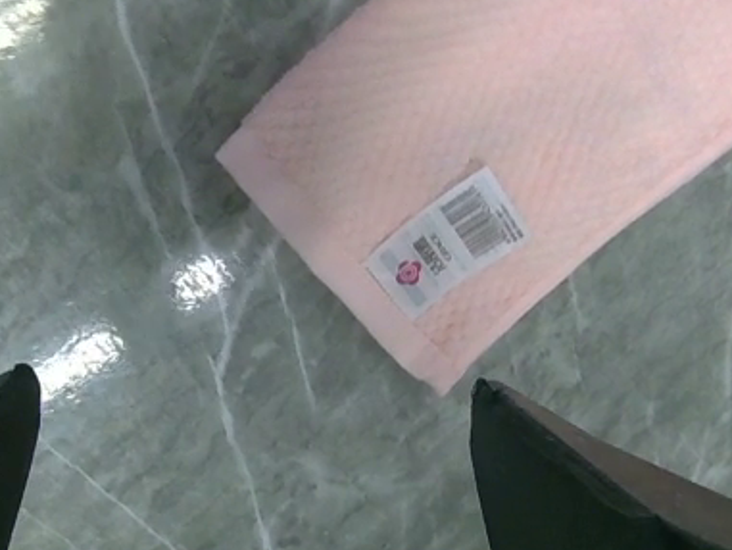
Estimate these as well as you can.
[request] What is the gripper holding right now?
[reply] Nothing, the jaws are empty
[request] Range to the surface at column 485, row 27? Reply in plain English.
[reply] From where the picture was taken, the surface at column 485, row 27 is about 9.5 inches away.
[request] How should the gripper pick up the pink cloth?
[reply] Pinch a corner or edge gently
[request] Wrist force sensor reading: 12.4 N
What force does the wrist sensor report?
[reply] 12.4 N
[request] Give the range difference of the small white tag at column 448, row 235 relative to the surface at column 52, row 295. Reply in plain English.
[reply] The additional distance from the camera to the small white tag at column 448, row 235, beyond the surface at column 52, row 295, is 1.3 inches.
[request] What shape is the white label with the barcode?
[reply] Rectangular
